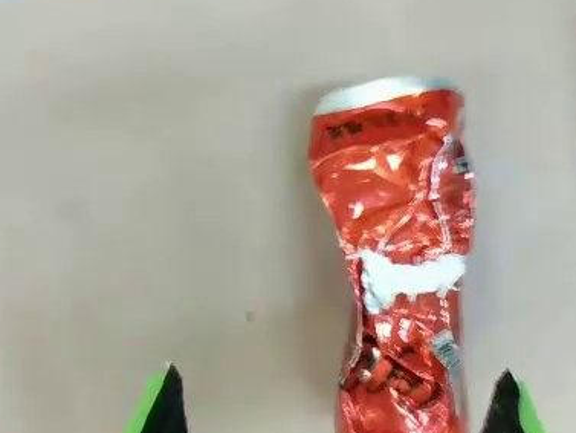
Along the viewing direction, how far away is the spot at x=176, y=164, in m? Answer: 0.208 m
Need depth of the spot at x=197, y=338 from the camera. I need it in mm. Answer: 215 mm
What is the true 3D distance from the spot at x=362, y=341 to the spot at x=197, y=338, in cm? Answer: 7.3 cm
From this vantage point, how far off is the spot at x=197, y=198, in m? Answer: 0.210 m
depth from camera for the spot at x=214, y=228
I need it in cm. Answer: 21.1 cm
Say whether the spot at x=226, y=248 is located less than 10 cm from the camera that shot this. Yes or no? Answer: no
